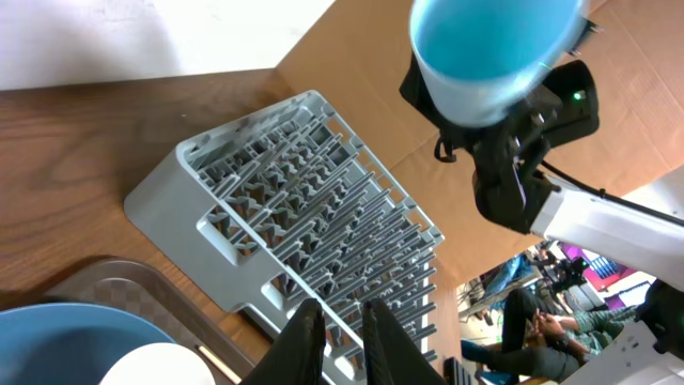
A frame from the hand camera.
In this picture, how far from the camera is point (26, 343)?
228 mm
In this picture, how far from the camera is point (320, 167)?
734 mm
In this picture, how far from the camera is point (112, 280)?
315 mm
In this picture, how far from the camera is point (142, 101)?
493 mm
